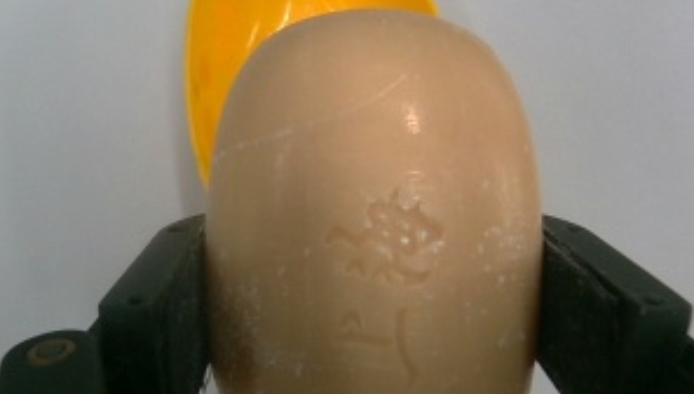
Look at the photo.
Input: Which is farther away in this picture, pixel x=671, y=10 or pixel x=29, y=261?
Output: pixel x=671, y=10
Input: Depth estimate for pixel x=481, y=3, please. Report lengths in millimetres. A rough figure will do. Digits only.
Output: 212
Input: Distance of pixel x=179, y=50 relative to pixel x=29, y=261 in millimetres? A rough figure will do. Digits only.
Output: 97
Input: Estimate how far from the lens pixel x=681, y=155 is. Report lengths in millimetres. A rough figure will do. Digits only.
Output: 212
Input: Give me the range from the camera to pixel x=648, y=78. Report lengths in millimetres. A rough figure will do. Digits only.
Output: 215
